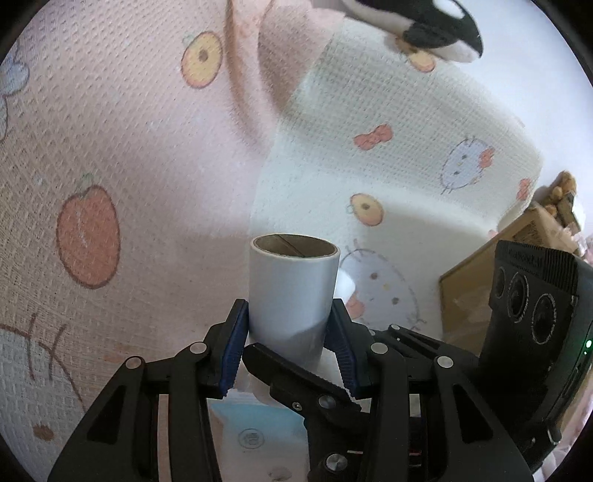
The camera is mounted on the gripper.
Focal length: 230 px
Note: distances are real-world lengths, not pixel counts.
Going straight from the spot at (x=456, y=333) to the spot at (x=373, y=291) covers 13 cm.
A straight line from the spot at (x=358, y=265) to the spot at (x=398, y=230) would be 10 cm long.
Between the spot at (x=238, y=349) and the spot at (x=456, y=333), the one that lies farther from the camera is the spot at (x=456, y=333).
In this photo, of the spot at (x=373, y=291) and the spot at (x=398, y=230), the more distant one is the spot at (x=398, y=230).
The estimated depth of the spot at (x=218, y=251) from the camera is 24 cm.
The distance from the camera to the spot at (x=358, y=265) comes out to 27 cm.
